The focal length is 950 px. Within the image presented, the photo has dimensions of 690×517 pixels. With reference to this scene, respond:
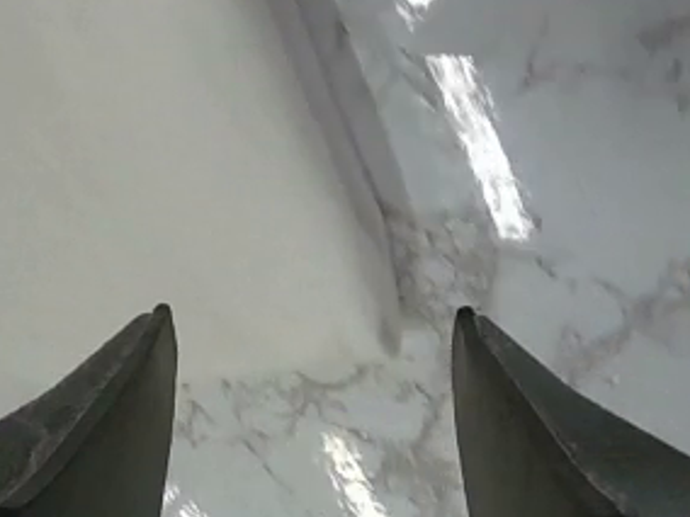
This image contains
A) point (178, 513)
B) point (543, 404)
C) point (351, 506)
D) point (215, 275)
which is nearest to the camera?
point (543, 404)

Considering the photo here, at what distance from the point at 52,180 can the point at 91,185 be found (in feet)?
0.04

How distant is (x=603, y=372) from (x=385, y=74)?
0.08 metres

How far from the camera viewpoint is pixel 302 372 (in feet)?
0.81

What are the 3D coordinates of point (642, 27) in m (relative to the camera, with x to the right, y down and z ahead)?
(0.053, -0.041, 0.167)

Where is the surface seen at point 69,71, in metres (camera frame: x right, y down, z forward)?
(-0.065, -0.044, 0.220)

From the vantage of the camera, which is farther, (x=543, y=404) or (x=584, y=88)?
(x=584, y=88)

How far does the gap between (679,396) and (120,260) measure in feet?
0.46

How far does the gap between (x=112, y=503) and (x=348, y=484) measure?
0.533 feet

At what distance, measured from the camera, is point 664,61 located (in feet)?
0.56

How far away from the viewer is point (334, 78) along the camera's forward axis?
19.6 cm

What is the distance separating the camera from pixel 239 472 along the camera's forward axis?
27.7 cm

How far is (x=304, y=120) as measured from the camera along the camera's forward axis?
20.4 centimetres

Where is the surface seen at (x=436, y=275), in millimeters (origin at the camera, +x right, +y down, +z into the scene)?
(20, 4, 214)

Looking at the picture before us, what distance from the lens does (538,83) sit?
0.18m

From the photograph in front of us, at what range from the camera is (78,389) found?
110mm

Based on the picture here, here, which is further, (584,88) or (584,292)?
(584,292)

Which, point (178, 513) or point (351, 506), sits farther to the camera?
point (178, 513)

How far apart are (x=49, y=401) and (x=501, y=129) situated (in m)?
0.11

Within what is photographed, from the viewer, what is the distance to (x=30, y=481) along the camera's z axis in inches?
3.29

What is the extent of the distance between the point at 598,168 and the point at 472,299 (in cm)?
4.4

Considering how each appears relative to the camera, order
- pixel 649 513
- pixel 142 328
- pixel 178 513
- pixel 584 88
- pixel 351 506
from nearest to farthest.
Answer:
pixel 649 513
pixel 142 328
pixel 584 88
pixel 351 506
pixel 178 513

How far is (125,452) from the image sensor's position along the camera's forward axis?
0.11 m
